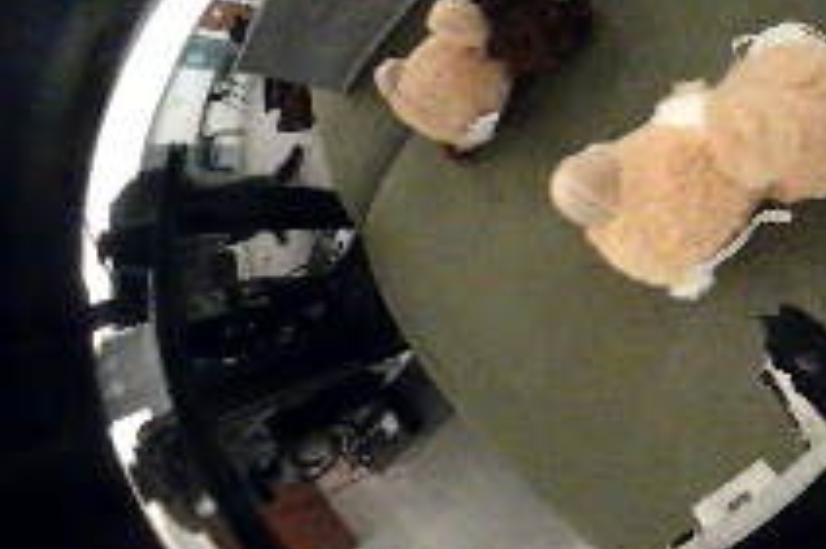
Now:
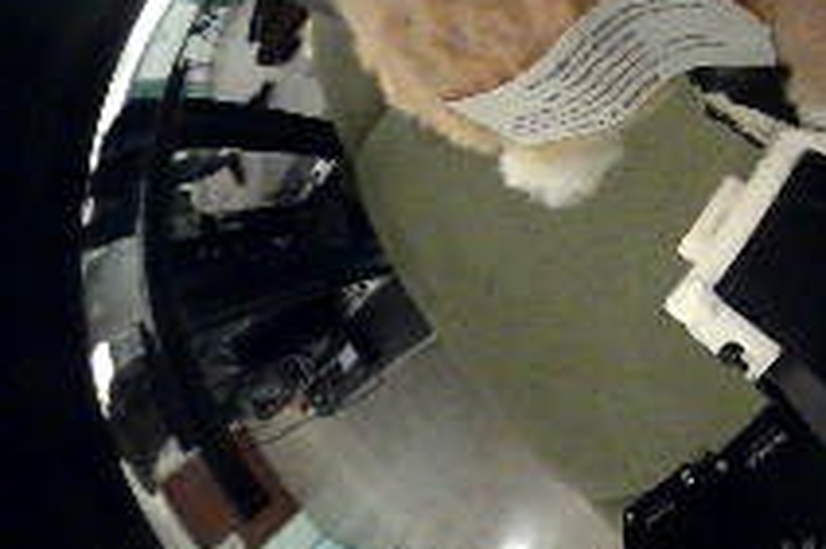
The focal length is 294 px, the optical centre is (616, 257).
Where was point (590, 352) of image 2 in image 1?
[636, 453]
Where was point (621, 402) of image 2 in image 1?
[679, 502]
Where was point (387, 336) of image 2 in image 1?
[425, 405]
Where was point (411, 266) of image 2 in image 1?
[433, 357]
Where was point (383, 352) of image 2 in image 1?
[422, 422]
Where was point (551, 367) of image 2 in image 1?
[591, 468]
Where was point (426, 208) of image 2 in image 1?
[429, 289]
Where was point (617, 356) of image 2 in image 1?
[671, 457]
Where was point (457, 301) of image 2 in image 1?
[477, 393]
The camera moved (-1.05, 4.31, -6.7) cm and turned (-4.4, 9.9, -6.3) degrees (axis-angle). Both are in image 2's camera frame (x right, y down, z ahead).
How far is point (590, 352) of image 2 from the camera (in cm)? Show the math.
Match in image 1: (636, 453)
Lens distortion: too large to triangulate
Estimated depth ~ 27.9 cm
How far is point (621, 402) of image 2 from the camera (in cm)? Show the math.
Match in image 1: (679, 502)
Lens distortion: too large to triangulate
Estimated depth ~ 28.5 cm
